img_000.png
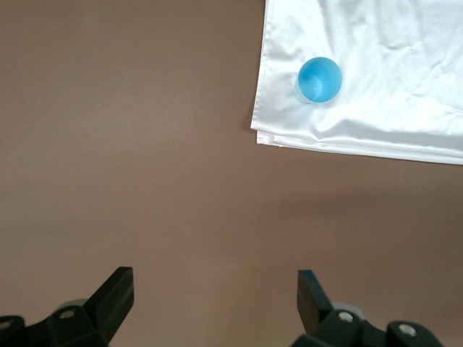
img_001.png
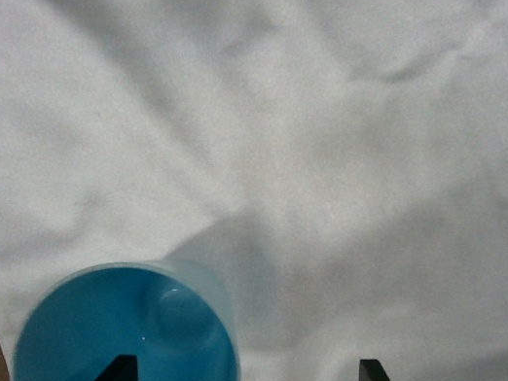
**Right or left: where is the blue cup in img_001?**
left

